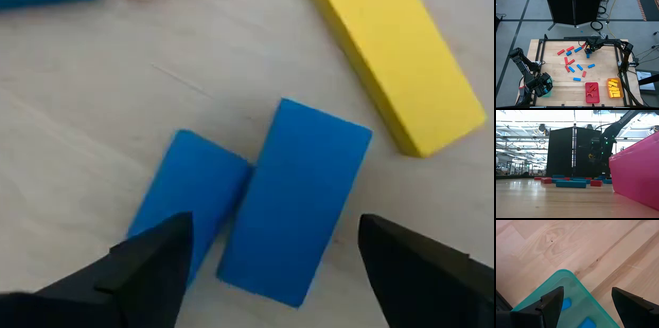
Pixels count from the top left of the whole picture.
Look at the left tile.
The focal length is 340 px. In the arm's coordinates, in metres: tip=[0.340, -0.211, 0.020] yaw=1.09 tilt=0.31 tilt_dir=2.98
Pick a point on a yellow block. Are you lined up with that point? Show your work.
Yellow block: at (396, 52)
Going straight down, the gripper lands at: (281, 223)
Error right in the image ≈ 0.037 m
Error up in the image ≈ 0.055 m
Image right, in the arm's axes = (cos(yaw), sin(yaw)) = (cos(1.09), sin(1.09)) = (0.462, 0.887)
Image up, in the arm's axes = (-sin(yaw), cos(yaw)) = (-0.887, 0.462)
Move = error right × image right + error up × image up = 0.037 × (0.462, 0.887) + 0.055 × (-0.887, 0.462) = (-0.032, 0.058) m
New position = tip + move = (0.340, -0.211) + (-0.032, 0.058) = (0.308, -0.153) m
Length of the move = √((-0.032)² + 0.058²) = 0.066 m
Lined up (within 0.02 m)? 0.066 ≥ 0.02, so no
